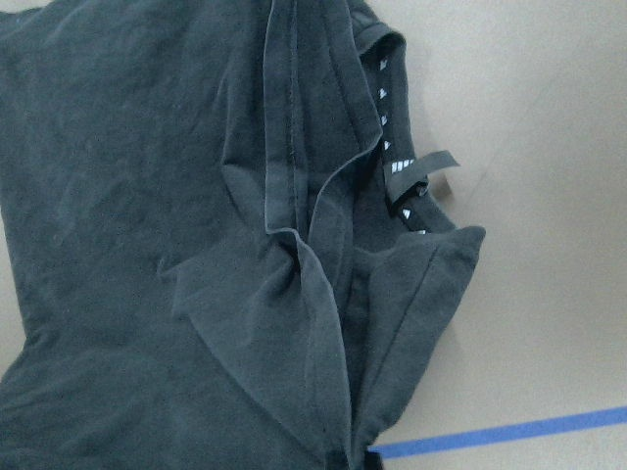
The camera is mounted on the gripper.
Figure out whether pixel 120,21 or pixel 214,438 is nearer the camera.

pixel 214,438

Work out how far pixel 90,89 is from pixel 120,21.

approx. 64 millimeters

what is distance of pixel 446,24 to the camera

approx. 329 millimeters

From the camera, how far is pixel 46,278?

approx. 380 millimeters

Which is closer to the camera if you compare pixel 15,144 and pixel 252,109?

pixel 252,109

